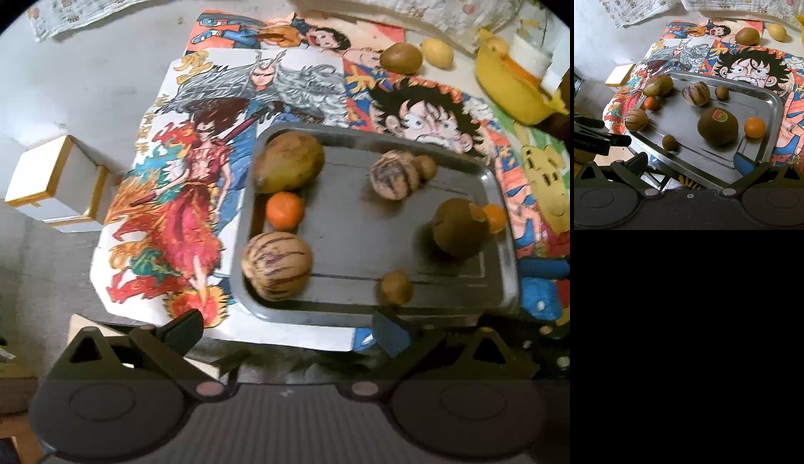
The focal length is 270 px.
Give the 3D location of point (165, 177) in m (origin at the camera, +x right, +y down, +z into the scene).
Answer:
(-0.132, -0.076, 0.260)

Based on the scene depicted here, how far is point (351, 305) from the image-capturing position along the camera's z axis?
21.9cm

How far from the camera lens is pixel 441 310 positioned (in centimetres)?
21.5

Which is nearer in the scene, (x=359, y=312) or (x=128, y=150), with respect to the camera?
(x=359, y=312)

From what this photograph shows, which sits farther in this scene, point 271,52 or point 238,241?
point 271,52

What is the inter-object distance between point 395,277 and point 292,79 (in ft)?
0.895

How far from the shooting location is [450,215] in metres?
0.203

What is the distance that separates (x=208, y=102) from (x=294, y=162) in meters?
0.165

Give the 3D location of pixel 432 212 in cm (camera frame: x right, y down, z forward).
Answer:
(15.4, -3.7, 24.8)

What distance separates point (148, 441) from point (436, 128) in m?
0.389

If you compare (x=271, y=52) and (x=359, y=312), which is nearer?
(x=359, y=312)

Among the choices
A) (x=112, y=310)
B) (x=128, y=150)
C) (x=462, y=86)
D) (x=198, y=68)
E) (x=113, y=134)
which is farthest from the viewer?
(x=128, y=150)

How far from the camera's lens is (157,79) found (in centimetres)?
48.6

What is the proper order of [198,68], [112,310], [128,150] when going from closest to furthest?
[112,310] < [198,68] < [128,150]

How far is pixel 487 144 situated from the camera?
11.03 inches

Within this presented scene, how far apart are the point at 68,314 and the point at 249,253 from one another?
1.146 m

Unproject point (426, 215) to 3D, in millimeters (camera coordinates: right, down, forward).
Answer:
(146, -33, 247)

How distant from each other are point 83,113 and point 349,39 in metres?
0.753

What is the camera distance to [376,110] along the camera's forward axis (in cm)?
29.1

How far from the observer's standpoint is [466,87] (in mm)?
327

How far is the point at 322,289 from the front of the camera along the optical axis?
225mm

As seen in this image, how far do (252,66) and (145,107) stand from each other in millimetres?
452

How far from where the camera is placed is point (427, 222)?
0.244m
